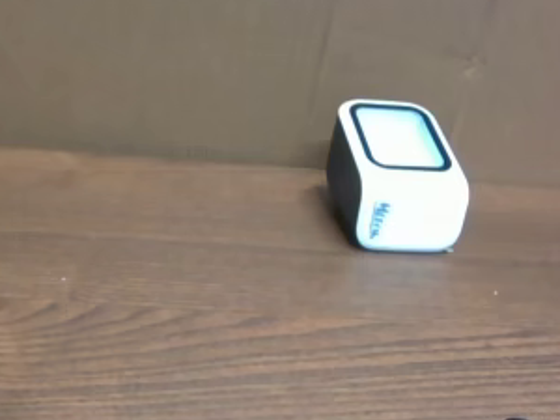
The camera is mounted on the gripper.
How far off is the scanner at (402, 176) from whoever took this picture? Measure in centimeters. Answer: 49.9 centimeters
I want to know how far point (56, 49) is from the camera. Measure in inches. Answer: 21.9 inches
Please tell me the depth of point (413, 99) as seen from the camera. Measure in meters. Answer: 0.642 meters
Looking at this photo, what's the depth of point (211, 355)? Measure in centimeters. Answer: 36.2 centimeters
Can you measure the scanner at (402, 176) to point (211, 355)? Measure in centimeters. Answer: 22.2 centimeters
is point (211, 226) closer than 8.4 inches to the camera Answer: no
